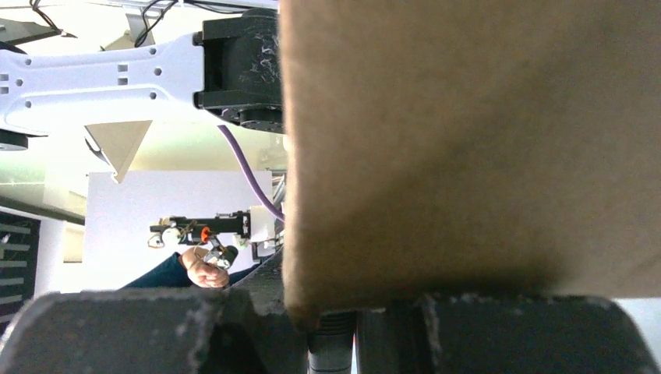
Estimate how far the point at (88, 64) lies from the point at (56, 244) in the physical scene. Use feet. Format: JSON

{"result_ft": 11.9}

I want to know how far the point at (46, 175) is from the point at (62, 249). Use feet. Format: JSON

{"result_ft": 4.2}

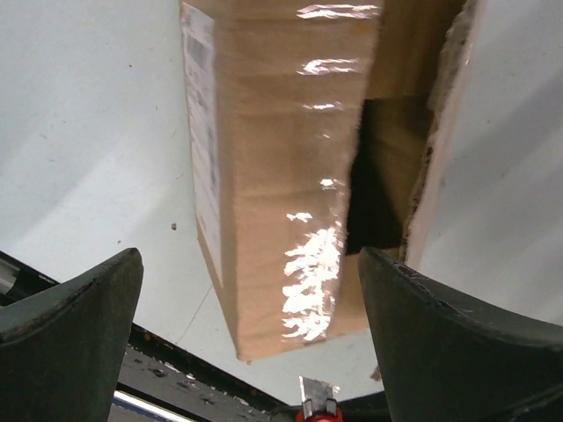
Estimate how far the point at (138, 110) lies from the point at (212, 345) in the physical scene. Use feet. Format: JSON

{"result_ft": 0.7}

I want to know how far the point at (350, 141) is from the point at (41, 307). Use feet. Format: JSON

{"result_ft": 0.4}

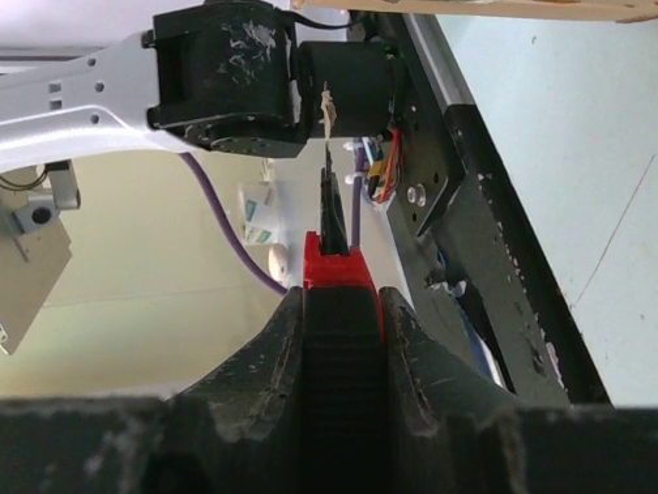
Estimate how far the point at (312, 311) lies from the point at (195, 56) in the physical scene. Use feet. Format: JSON

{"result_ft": 0.8}

I want to know how far the point at (287, 115) is from the point at (176, 268). Use feet. Format: JSON

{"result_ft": 4.4}

